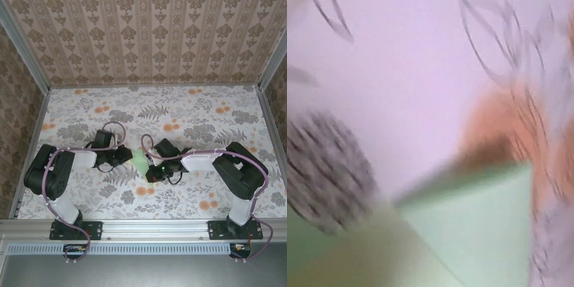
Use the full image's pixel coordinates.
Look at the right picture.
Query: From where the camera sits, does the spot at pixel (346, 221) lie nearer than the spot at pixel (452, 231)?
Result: yes
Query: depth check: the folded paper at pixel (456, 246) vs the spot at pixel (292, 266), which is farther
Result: the folded paper at pixel (456, 246)
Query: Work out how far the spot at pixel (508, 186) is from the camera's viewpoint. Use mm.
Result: around 120mm
